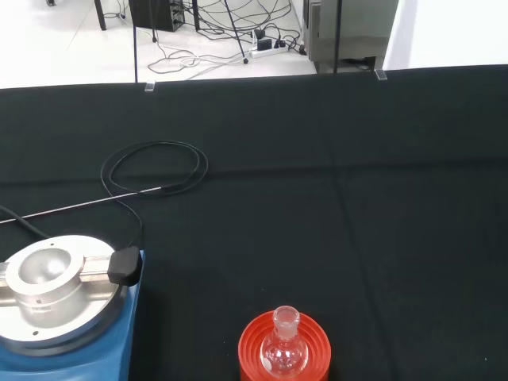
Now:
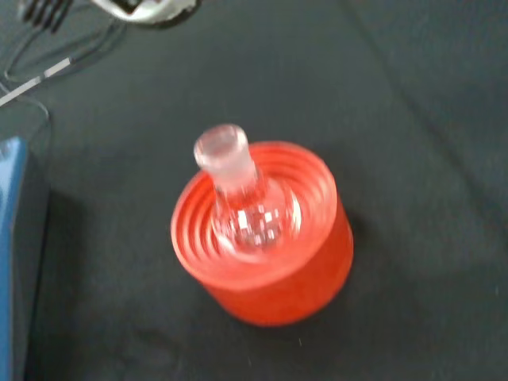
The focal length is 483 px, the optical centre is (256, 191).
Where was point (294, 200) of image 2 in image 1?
[307, 351]
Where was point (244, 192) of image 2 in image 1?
[286, 342]
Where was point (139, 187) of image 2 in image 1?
[202, 302]
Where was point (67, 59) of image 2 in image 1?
[160, 187]
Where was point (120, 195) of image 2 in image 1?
[188, 303]
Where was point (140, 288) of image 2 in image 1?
[196, 369]
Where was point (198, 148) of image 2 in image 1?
[275, 314]
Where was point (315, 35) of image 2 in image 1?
[327, 239]
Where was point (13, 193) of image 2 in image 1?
[137, 287]
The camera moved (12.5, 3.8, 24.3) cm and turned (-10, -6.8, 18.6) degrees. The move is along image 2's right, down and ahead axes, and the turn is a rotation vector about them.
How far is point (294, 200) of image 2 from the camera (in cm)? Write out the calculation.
In image 1: (307, 351)
Lens distortion: small
Corrected for the turn = (307, 351) rotated by (10, 6.8, -18.6) degrees = (397, 233)
Shift in x = 397 − 294 = 103 px
Pixels from centre = 397 − 256 = 141 px
Depth = (focal length × move right − pixels from centre × move ahead) ÷ shift = (483 × 12.5 − 141 × 24.3) ÷ 103 = (6037.5 − 3426.3) ÷ 103 = 2611.2 ÷ 103 = 25.4 cm
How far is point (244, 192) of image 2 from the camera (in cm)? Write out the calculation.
In image 1: (286, 342)
Lens distortion: small
Corrected for the turn = (286, 342) rotated by (10, 6.8, -18.6) degrees = (374, 231)
Shift in x = 374 − 244 = 130 px
Pixels from centre = 374 − 256 = 118 px
Depth = (focal length × move right − pixels from centre × move ahead) ÷ shift = (483 × 12.5 − 118 × 24.3) ÷ 130 = (6037.5 − 2867.4) ÷ 130 = 3170.1 ÷ 130 = 24.4 cm
